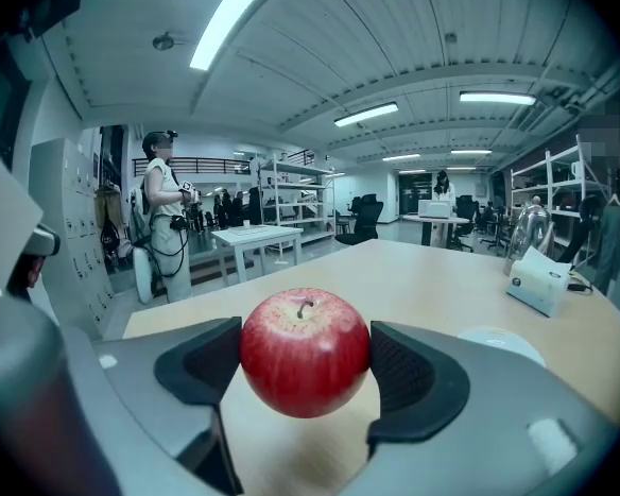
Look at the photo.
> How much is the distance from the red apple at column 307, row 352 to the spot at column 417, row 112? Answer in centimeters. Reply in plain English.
About 424 cm.
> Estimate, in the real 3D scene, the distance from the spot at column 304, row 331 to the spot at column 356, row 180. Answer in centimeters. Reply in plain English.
~630 cm
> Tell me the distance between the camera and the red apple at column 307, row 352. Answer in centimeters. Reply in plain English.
Depth: 7 cm.
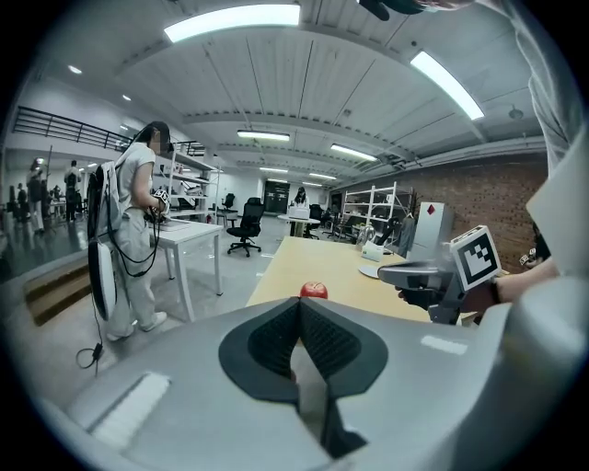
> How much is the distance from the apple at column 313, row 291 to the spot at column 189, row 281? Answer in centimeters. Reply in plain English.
About 182 cm.
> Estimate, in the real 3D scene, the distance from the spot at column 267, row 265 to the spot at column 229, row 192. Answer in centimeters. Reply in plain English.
~467 cm
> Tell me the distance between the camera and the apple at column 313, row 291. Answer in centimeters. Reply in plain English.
Depth: 35 cm.
